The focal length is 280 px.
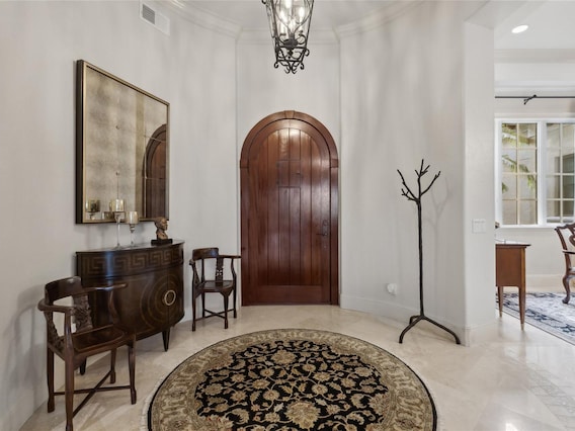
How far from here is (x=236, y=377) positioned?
2.18m

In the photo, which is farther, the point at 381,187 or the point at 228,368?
the point at 381,187

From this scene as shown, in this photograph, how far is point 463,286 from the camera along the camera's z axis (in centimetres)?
274

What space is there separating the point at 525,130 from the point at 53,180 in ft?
22.1

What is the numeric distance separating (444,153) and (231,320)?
9.89ft

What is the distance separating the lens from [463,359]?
2.42 metres

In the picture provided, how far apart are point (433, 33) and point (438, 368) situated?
10.7 feet

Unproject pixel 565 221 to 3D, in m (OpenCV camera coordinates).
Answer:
(4.88, 0.10, 4.92)

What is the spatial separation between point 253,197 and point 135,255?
1.83 meters

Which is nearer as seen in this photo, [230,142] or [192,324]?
[192,324]

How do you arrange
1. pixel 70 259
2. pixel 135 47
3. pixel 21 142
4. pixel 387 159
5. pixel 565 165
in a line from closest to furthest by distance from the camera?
1. pixel 21 142
2. pixel 70 259
3. pixel 135 47
4. pixel 387 159
5. pixel 565 165

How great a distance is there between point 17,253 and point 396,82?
3823mm

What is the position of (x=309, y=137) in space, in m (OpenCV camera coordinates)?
(0.30, -1.07, 3.87)

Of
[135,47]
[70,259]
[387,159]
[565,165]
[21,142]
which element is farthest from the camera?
[565,165]

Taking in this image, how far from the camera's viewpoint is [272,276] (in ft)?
13.0

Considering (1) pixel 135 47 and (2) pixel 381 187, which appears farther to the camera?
(2) pixel 381 187

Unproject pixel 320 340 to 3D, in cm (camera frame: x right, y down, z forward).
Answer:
(33, 123, 281)

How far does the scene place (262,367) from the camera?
2.32 m

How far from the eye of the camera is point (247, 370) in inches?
89.5

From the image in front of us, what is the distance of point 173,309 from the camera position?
105 inches

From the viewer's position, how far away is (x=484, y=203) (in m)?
2.77

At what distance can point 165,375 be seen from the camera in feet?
7.39

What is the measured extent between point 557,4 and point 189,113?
4.45m
